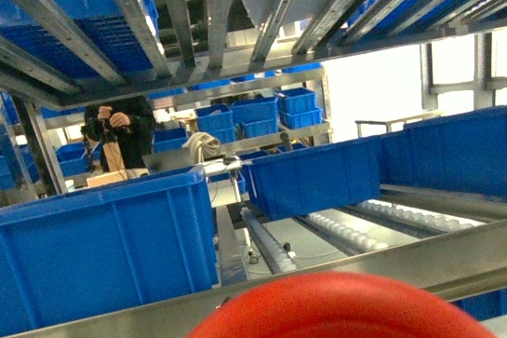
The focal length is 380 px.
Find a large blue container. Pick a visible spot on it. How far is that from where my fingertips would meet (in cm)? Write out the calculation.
Where the fingertips would meet: pixel (291, 309), depth ≈ 10.0 cm
Large blue container: pixel (319, 178), depth ≈ 98.4 cm
Ahead = object depth - fingertip depth = 98.4 - 10.0 = 88.4 cm
Right of the fingertips ≈ 14.9 cm
Down from the fingertips ≈ -14.4 cm
Straight-line distance = √(ahead² + right² + down²) = √(88.4² + 14.9² + (-14.4)²) = 90.8 cm
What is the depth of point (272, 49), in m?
1.171
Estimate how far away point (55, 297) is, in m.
0.452
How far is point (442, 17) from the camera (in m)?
1.127
